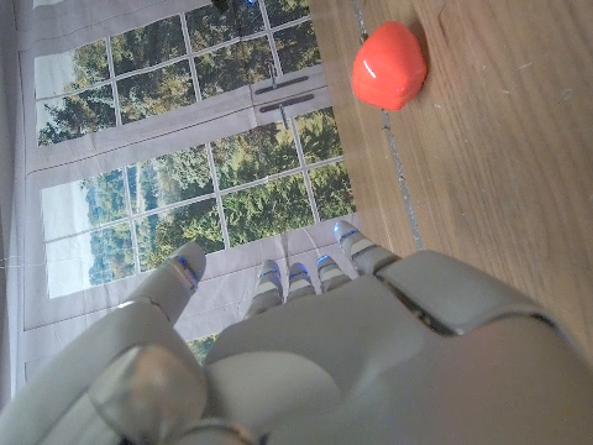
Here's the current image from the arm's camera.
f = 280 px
For this image, determine the depth of the spot at pixel 35,315. In centimetres, please.
Its depth is about 55.6 cm.

Which of these two is further from the camera: the spot at pixel 204,202, the red toy at pixel 389,66?
The spot at pixel 204,202 is further.

Under 130 cm from the camera, the spot at pixel 243,171?
yes

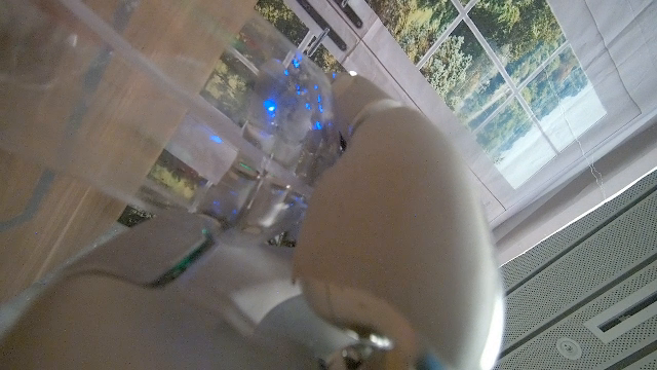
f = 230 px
For this image, determine the depth of the spot at pixel 341,49. In centimetres, please.
Its depth is about 44.9 cm.

Which of these two is further from the camera: the spot at pixel 77,236, the spot at pixel 567,301?
The spot at pixel 567,301 is further.

Under 100 cm from the camera, the spot at pixel 590,165?
yes

